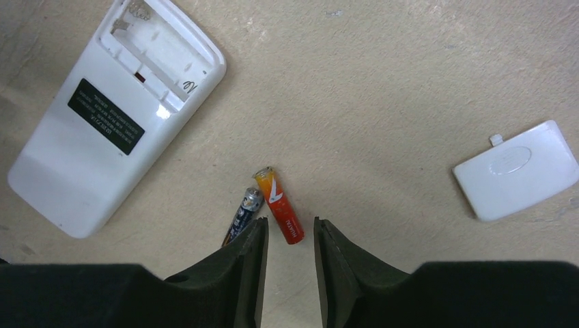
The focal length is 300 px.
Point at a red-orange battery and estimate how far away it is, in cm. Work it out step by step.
Pixel: (266, 177)
Edge pixels: (262, 169), (298, 242)
Apparent size = √((298 − 262)² + (242 − 169)²) = 81 px
Real size ≈ 4.3 cm
Distance = focal length × real size / apparent size = 300 × 4.3 / 81 = 15.9 cm
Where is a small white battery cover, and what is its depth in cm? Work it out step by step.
Pixel: (525, 170)
Edge pixels: (499, 135), (533, 204)
Apparent size = √((533 − 499)² + (204 − 135)²) = 77 px
Real size ≈ 3.8 cm
Distance = focal length × real size / apparent size = 300 × 3.8 / 77 = 14.8 cm
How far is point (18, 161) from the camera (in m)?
0.15
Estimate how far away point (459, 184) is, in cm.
14.8
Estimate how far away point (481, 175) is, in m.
0.14
